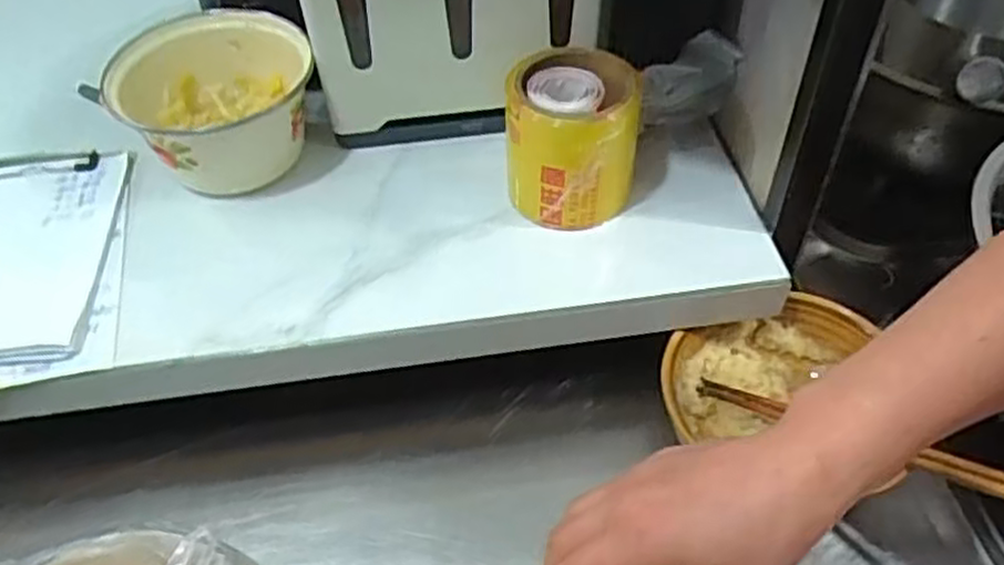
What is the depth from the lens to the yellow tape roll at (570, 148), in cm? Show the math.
Edge pixels: (572, 47), (572, 230)
Real size parallel to the image plane ≈ 13.9 cm
Size in the image = 230 - 47 = 183 px
Focal length ≈ 810 px
Depth = focal length * real size / size in the image = 810 * 13.9 / 183 = 61.5 cm
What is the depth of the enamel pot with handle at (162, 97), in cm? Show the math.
Edge pixels: (77, 87), (306, 87)
Real size parallel to the image plane ≈ 18.7 cm
Size in the image = 306 - 77 = 229 px
Depth = focal length * real size / size in the image = 810 * 18.7 / 229 = 66.1 cm
